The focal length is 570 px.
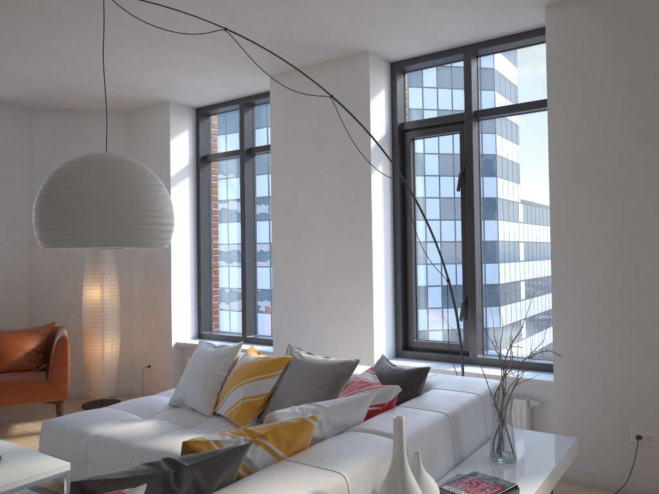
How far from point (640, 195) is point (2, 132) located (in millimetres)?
5626

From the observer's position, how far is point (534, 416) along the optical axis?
3.80 meters

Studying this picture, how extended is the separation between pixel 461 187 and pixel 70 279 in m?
4.07

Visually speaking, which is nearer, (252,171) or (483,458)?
(483,458)

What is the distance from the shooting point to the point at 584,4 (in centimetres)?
352

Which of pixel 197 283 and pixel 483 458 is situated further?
pixel 197 283

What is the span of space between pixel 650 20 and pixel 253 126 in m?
3.53

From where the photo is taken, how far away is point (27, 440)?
451 cm

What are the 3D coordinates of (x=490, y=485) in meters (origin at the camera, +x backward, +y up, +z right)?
(-2.12, -0.88, 0.60)

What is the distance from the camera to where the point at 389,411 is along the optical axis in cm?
251

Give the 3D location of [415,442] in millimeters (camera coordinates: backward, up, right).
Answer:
(-2201, -753, 331)

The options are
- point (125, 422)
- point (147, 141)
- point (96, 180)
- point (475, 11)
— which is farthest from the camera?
point (147, 141)

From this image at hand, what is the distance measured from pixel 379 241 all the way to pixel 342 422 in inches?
90.5

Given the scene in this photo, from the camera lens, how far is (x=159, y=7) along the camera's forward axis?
3.59 m

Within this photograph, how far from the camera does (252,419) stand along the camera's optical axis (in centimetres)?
336

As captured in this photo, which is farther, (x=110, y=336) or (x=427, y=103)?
(x=110, y=336)

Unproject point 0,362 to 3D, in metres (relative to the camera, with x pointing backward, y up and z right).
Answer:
(-4.82, -0.98, -2.77)

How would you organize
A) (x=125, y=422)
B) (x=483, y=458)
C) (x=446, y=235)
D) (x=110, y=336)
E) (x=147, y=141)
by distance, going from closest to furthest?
1. (x=483, y=458)
2. (x=125, y=422)
3. (x=446, y=235)
4. (x=110, y=336)
5. (x=147, y=141)

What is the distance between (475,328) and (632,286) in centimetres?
118

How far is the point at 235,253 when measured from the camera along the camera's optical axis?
228 inches

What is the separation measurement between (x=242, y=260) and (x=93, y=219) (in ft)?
10.7

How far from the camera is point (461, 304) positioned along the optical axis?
14.5 ft

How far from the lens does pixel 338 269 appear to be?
4523 millimetres
